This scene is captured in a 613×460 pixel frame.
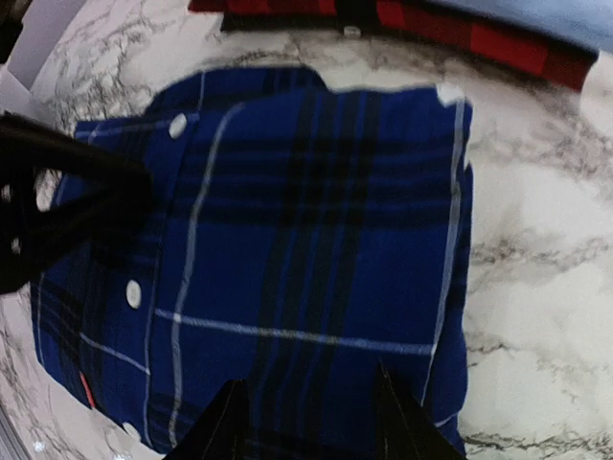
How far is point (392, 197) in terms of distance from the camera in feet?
0.39

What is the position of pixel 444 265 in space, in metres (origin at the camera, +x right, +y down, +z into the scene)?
(0.050, 0.013, 0.105)

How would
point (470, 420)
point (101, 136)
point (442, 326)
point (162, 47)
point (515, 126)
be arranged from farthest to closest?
point (162, 47)
point (101, 136)
point (515, 126)
point (470, 420)
point (442, 326)

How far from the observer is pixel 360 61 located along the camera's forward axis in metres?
0.19

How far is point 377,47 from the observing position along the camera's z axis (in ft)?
0.61

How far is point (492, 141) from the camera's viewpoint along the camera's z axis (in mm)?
150

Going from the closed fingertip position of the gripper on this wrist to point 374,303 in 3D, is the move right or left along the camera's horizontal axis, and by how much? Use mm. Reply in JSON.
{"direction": "right", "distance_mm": 26}

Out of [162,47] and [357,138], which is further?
[162,47]

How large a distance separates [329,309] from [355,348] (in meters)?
0.02

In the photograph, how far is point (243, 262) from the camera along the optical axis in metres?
0.13

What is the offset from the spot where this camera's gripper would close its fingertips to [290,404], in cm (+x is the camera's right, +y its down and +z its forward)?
(-0.4, 1.7, 2.2)

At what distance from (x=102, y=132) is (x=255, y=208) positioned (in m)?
0.15

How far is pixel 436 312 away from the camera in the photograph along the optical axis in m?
0.10

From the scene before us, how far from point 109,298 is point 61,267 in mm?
60

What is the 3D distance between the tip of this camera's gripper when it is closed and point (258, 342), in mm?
36

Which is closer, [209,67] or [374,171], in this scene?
[374,171]

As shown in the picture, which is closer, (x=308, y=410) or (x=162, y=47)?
(x=308, y=410)

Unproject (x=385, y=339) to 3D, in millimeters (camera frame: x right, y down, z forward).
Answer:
(30, 39, 108)

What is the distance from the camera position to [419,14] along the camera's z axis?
0.438ft

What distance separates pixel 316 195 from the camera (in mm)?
129

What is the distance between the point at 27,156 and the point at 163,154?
0.243 ft

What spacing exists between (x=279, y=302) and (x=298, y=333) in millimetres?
14

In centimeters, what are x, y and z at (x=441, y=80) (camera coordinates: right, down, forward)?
(8.3, -8.5, 16.7)

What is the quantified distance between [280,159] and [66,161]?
86mm

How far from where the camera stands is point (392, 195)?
11.9 cm

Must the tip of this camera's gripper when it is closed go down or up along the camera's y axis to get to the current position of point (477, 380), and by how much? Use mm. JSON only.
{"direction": "down", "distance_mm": 21}

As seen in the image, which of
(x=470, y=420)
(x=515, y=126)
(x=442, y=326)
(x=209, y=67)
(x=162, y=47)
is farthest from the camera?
(x=162, y=47)
